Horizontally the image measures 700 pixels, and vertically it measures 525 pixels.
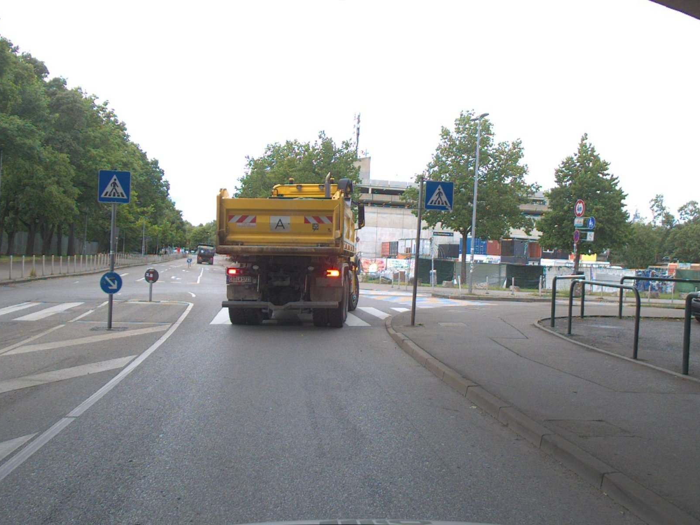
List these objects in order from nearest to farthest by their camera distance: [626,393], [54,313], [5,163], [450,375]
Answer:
[626,393] < [450,375] < [54,313] < [5,163]

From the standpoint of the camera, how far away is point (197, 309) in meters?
18.9

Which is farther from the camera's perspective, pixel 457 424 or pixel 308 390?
pixel 308 390

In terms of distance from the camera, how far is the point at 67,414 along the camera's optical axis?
256 inches

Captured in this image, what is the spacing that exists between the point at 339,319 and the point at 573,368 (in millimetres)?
6392

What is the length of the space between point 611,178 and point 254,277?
1596 inches

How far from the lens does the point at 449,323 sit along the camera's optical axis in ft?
51.2

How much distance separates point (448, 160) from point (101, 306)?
3362 cm

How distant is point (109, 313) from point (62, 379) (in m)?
9.29

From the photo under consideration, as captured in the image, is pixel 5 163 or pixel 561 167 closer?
pixel 5 163

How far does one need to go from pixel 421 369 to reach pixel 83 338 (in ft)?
20.1

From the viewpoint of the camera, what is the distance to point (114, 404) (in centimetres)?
697

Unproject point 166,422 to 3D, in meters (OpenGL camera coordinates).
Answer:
(-1.67, -1.38, -6.38)

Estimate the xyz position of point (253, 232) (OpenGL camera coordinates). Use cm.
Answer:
(-190, 56, -1391)

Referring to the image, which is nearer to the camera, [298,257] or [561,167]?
[298,257]

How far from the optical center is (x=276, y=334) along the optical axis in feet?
44.2

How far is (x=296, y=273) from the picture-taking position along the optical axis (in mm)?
14400

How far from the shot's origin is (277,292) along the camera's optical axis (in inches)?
617

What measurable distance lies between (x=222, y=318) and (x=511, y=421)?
10912 millimetres

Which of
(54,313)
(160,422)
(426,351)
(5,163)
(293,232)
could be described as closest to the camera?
(160,422)

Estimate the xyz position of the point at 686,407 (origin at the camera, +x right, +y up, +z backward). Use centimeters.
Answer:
(326, -134, -693)

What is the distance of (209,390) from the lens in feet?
25.5

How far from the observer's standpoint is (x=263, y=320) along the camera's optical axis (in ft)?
49.8
